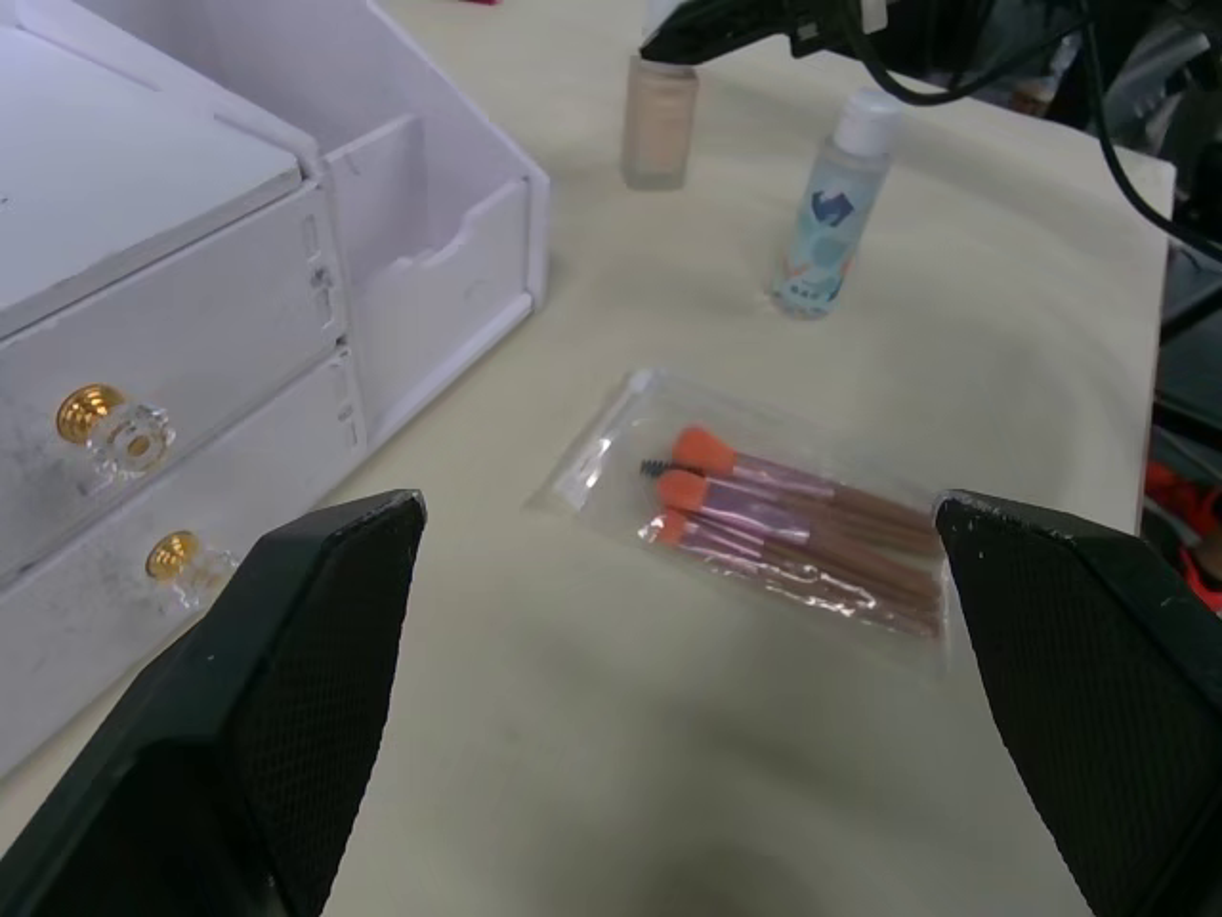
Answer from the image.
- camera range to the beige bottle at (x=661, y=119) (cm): 40.2
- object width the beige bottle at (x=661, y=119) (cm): 3.8
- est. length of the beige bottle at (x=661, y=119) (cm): 7.0
